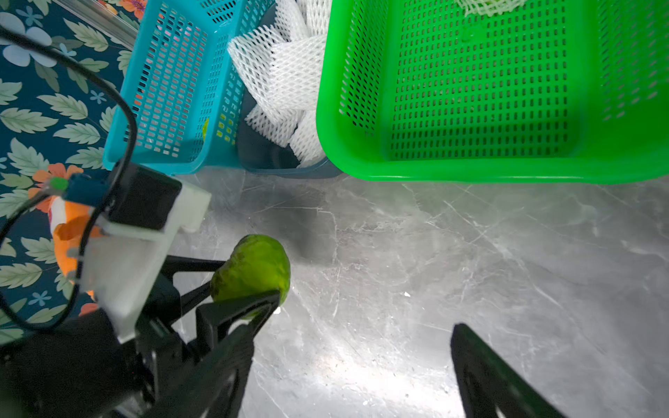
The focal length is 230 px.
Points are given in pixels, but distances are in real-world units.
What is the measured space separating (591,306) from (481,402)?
198mm

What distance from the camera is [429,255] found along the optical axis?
0.25m

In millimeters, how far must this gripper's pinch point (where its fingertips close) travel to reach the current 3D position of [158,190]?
129

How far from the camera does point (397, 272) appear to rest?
0.862 feet

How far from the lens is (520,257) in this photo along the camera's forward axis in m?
0.22

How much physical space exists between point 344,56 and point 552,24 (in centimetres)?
21.7

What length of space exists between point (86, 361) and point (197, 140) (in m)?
0.41

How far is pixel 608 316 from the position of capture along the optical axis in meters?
0.19

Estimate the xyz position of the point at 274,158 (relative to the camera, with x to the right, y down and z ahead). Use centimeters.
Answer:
(-10.7, -6.5, 35.6)

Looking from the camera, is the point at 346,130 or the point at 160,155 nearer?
the point at 346,130

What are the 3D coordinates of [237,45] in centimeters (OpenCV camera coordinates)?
(-12.6, -17.3, 27.4)

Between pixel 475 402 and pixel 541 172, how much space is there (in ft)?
0.42

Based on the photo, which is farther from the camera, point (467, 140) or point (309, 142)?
point (309, 142)

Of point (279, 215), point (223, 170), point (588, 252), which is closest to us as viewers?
point (588, 252)

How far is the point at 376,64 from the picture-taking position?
28.2cm

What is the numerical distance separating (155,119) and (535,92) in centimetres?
57.0

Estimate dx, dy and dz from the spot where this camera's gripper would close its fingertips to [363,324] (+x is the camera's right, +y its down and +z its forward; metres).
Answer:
(0.020, 0.078, 0.173)

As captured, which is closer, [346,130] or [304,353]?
[346,130]

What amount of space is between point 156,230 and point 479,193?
272 mm

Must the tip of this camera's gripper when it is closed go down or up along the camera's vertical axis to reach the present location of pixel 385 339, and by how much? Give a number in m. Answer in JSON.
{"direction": "down", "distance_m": 0.088}

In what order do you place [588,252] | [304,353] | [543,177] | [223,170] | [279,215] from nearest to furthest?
[543,177] < [588,252] < [304,353] < [279,215] < [223,170]

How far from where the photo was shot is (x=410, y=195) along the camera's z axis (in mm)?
271

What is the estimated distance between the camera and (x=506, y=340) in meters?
0.21

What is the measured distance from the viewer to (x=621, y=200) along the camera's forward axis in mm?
198

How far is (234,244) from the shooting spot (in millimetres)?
376

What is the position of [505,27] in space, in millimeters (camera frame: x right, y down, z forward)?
(175, -181, 257)

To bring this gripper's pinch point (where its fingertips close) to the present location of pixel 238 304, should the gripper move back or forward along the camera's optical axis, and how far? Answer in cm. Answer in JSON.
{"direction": "forward", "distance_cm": 8.9}
